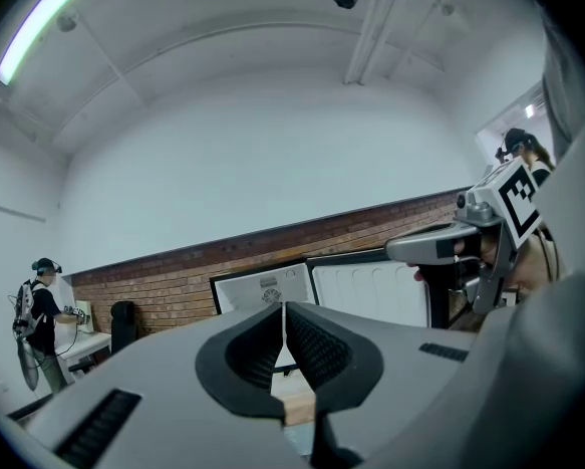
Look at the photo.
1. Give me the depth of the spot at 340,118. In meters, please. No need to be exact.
1.04 meters
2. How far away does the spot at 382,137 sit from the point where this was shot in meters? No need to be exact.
1.07 meters
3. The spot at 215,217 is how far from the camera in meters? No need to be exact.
0.84 meters
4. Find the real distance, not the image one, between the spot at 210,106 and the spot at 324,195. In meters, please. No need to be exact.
1.22 meters
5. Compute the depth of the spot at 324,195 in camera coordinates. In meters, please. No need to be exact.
0.94 meters
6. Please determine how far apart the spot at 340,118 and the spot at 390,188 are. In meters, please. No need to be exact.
0.71 meters
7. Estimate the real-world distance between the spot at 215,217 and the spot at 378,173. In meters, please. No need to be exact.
1.19 meters
